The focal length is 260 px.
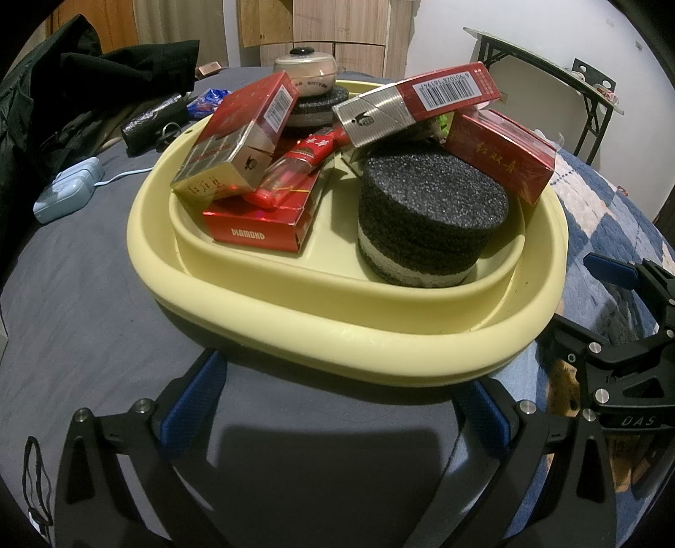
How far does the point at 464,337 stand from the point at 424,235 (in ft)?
0.132

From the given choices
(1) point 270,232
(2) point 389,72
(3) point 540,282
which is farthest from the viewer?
(2) point 389,72

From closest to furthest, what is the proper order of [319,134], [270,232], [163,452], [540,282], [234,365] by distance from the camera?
[163,452] < [540,282] < [234,365] < [270,232] < [319,134]

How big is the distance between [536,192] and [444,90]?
63 mm

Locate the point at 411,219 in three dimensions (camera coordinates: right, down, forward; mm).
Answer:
(27, -22, 88)

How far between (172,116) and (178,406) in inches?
12.27

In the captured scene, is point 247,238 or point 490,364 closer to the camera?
point 490,364

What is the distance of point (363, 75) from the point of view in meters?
0.583

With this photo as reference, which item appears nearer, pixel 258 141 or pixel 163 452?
pixel 163 452

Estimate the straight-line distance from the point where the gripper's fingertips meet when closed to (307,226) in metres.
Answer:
0.065

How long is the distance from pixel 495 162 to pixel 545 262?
5.1 centimetres

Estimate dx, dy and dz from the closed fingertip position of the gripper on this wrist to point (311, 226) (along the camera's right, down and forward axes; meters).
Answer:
(-0.014, -0.065, 0.014)

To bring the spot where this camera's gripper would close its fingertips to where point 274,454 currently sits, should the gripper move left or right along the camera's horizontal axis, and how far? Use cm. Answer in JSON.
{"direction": "left", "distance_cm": 2.3}

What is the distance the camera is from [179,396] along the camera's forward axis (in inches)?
2.79

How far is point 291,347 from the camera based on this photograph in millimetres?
68

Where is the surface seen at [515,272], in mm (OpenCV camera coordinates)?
(88, -3, 105)

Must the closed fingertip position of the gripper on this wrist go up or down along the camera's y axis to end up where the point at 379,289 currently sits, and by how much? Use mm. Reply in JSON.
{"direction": "up", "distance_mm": 32}

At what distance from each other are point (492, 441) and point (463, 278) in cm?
7.2

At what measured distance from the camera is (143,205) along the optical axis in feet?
0.333

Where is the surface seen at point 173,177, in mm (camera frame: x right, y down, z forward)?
(-101, -64, 129)

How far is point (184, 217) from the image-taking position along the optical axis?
0.119 metres

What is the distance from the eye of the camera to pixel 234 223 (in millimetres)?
124

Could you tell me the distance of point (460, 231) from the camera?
0.084m

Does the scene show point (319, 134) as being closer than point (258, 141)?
No

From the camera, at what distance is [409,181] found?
9.3cm

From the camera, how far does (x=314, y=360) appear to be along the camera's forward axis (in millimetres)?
69

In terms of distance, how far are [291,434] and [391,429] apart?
0.039 meters
